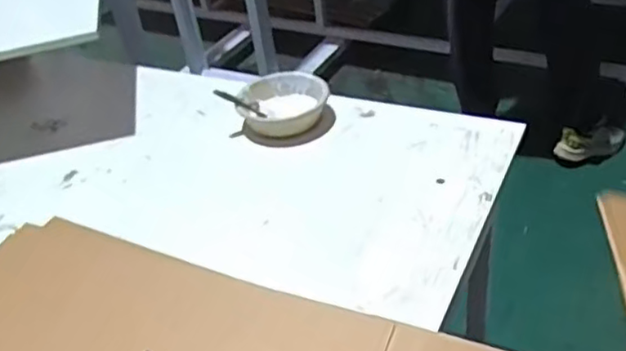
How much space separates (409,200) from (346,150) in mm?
212

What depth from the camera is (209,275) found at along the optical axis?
0.924 metres

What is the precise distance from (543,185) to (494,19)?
1.889 feet

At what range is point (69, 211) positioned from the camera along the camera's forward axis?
49.49 inches

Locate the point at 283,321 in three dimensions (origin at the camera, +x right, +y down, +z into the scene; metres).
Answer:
(-0.037, 0.183, 0.813)

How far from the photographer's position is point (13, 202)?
1.262m

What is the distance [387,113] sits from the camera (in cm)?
137.1

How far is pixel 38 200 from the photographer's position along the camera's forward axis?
1.270 metres

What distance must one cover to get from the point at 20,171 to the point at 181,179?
0.335 metres

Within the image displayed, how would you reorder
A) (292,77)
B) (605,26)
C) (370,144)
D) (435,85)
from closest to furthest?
(370,144), (292,77), (605,26), (435,85)

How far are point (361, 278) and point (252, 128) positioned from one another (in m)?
0.497

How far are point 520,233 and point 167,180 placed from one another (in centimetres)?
117.5

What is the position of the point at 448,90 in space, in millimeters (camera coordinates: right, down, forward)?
(581, -367, 2781)

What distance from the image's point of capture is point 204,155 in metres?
1.328

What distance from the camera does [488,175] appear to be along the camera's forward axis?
115.2cm

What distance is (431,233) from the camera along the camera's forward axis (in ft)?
3.472

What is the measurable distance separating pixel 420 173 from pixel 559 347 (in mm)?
769

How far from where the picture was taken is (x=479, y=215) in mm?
1076

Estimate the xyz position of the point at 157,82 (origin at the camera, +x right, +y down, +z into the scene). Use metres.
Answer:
(-0.376, -0.226, 1.562)

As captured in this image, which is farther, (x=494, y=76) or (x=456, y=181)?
(x=494, y=76)

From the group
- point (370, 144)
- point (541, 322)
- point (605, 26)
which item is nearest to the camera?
point (370, 144)

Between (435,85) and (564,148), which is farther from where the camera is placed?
(435,85)

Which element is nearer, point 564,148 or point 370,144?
point 370,144
